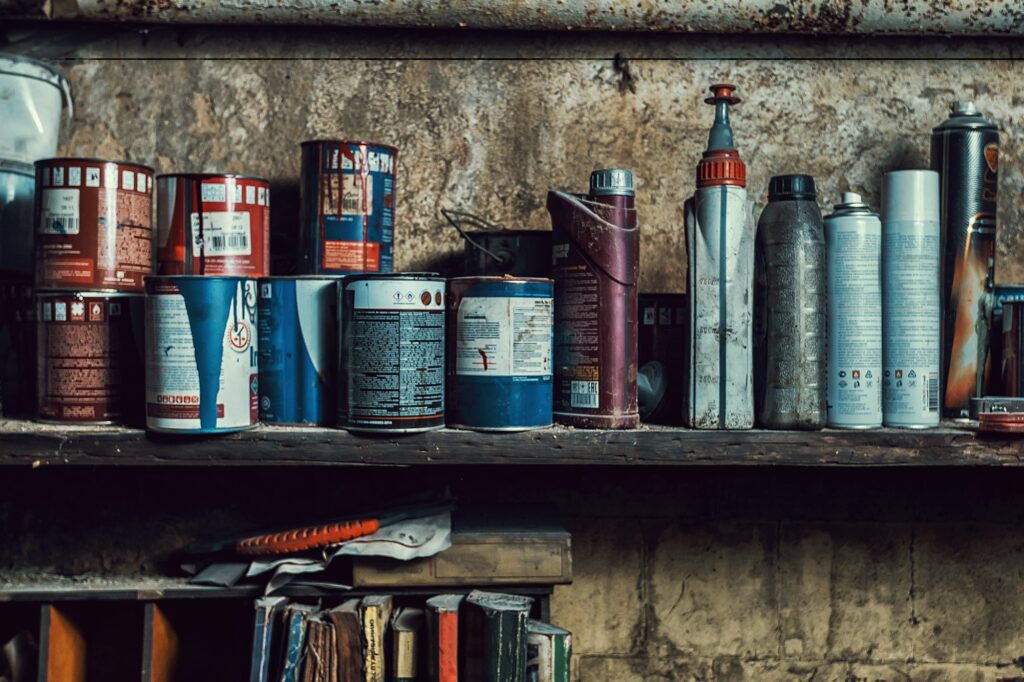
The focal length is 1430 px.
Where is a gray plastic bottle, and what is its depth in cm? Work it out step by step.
Position in the image: (791, 308)
Opposite edges: (791, 175), (791, 427)
Span in the image = 427 − 175 = 252 px
Actual span ≈ 21.5 cm
Distance = focal length × actual span / span in the image = 1430 × 21.5 / 252 = 122.0 cm
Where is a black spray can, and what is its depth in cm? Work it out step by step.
Position in the image: (966, 243)
Opposite edges: (963, 415), (969, 101)
Span in the image = √((969 − 963)² + (415 − 101)²) = 314 px
Actual span ≈ 28.3 cm
Distance = focal length × actual span / span in the image = 1430 × 28.3 / 314 = 128.9 cm
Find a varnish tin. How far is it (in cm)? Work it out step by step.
Position in the image: (391, 352)
Opposite edges: (389, 432), (393, 274)
Span in the image = √((393 − 389)² + (432 − 274)²) = 158 px
Actual span ≈ 13.2 cm
Distance = focal length × actual span / span in the image = 1430 × 13.2 / 158 = 119.5 cm
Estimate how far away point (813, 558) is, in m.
1.43
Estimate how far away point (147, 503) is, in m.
1.42
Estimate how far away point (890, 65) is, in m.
1.42
